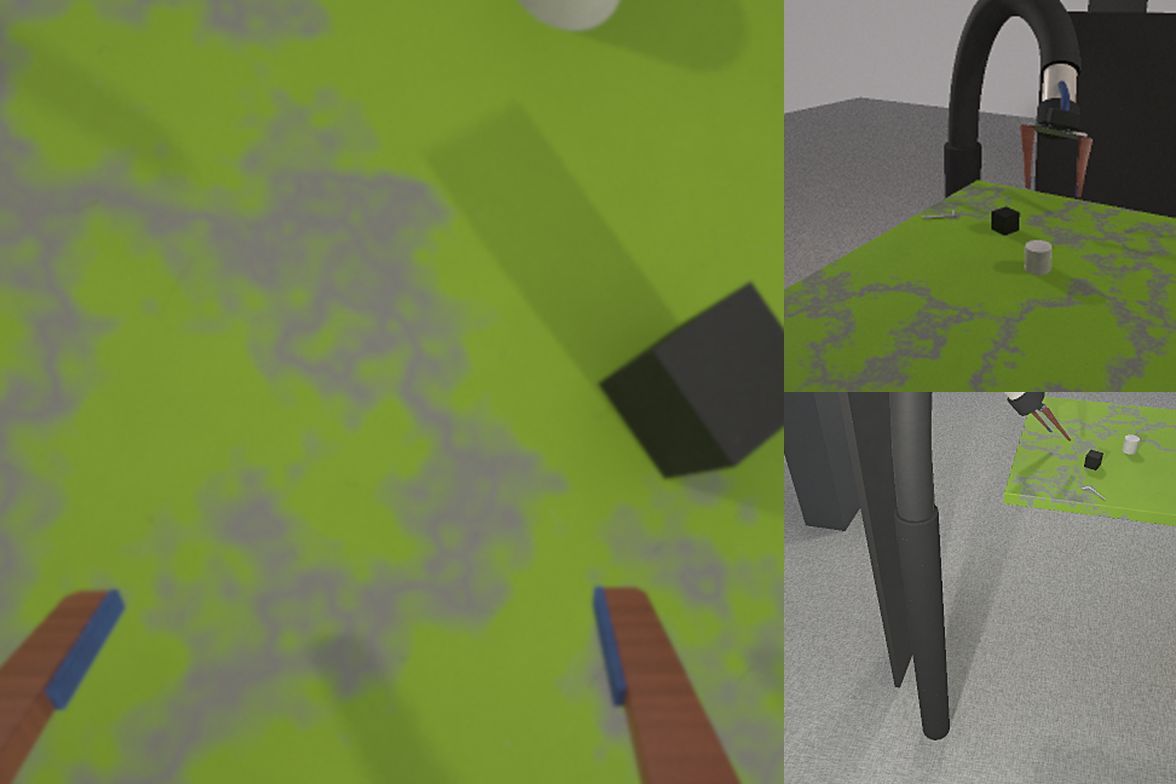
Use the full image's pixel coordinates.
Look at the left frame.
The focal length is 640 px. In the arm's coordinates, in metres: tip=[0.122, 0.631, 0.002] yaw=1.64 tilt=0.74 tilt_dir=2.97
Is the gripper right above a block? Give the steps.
Block: pixel (713, 387)
Where the gripper would land if lowered straight down: (350, 578)
Gap right in the picture ≈ 0.077 m
Gap up in the picture ≈ 0.042 m
Picture right, in the arm's axes = (cos(yaw), sin(yaw)) = (cos(1.64), sin(1.64)) = (-0.069, 0.998)
Picture up, in the arm's axes = (-sin(yaw), cos(yaw)) = (-0.998, -0.069)
Move = gap right · picture right + gap up · picture up = 0.077 · (-0.069, 0.998) + 0.042 · (-0.998, -0.069) = (-0.047, 0.074) m
New position = tip + move = (0.122, 0.631) + (-0.047, 0.074) = (0.075, 0.705) m
Length of the move = √((-0.047)² + 0.074²) = 0.088 m
Lined up (within 0.02 m)? 0.088 ≥ 0.02, so no
